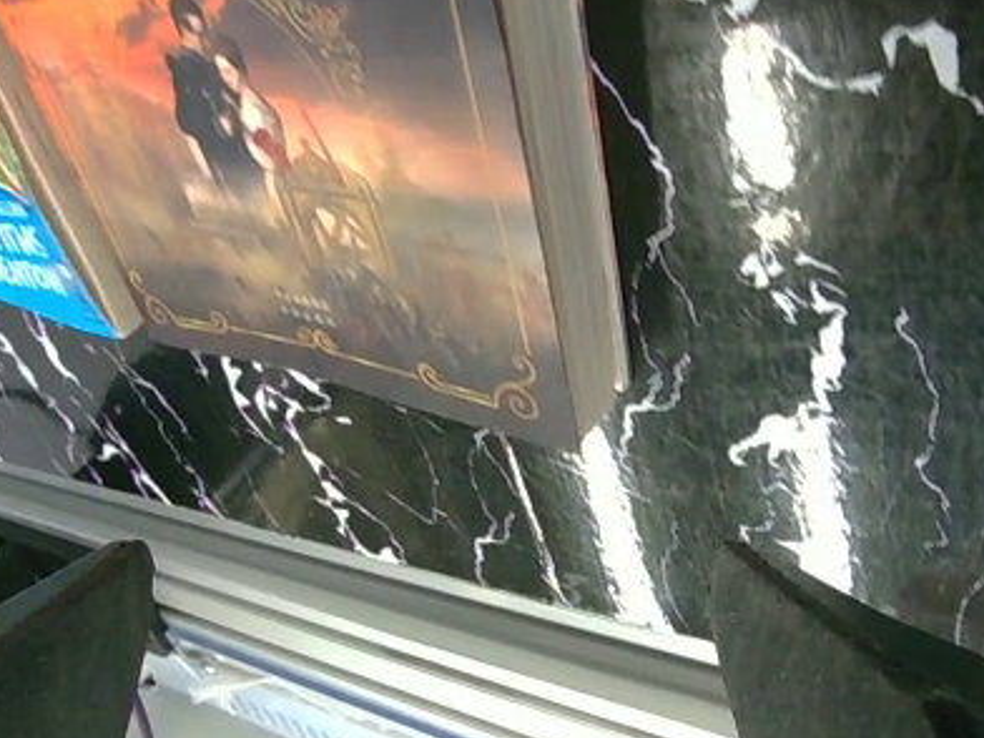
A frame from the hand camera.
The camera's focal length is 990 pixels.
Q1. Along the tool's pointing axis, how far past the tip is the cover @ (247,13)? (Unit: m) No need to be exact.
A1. 0.10 meters

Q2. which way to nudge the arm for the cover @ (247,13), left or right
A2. left

